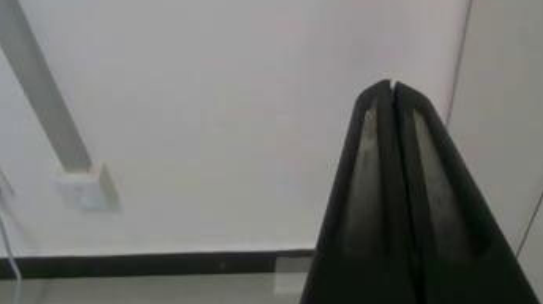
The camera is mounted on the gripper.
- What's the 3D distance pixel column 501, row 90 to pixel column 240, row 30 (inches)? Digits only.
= 14.3
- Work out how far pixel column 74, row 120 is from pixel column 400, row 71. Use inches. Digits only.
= 20.5
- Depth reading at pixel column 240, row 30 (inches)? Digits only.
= 29.0
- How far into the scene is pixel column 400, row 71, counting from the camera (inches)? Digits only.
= 30.0
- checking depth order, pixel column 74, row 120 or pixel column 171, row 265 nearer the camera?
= pixel column 74, row 120
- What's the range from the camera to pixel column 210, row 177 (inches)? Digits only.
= 37.8
